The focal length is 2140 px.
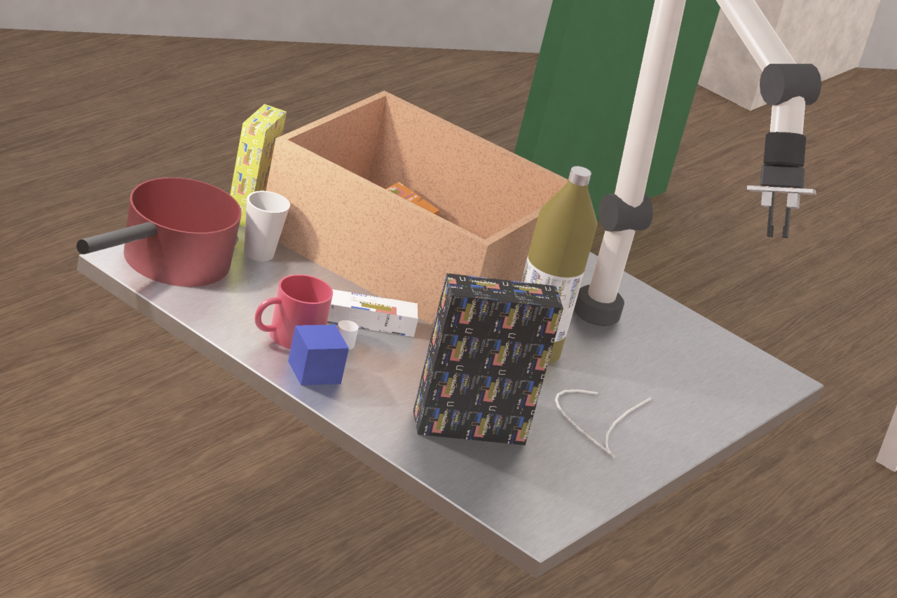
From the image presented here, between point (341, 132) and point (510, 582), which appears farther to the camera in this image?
point (510, 582)

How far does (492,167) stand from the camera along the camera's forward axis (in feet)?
11.42

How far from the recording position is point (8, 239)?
4.56 metres

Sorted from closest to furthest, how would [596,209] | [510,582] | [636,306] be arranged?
1. [636,306]
2. [510,582]
3. [596,209]

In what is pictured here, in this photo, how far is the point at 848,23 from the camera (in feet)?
20.43

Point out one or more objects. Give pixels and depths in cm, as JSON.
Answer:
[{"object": "bottle", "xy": [563, 246], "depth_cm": 314.6}, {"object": "box", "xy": [487, 359], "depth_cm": 296.3}]

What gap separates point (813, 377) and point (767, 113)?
1.40m

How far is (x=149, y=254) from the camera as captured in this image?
3204 mm

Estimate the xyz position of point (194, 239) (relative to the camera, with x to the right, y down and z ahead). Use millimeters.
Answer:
(-378, -88, 3183)

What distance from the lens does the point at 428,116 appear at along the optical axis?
11.534ft

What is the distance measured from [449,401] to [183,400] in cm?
129.9

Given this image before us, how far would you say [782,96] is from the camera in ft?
9.68

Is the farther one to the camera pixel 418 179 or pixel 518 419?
pixel 418 179

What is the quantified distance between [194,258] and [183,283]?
0.154 ft

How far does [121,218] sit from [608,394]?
183.1cm

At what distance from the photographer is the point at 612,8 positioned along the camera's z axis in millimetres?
4753

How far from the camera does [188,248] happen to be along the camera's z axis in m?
3.19

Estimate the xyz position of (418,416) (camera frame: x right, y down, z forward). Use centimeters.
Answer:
(-4.3, 16.7, 302.6)
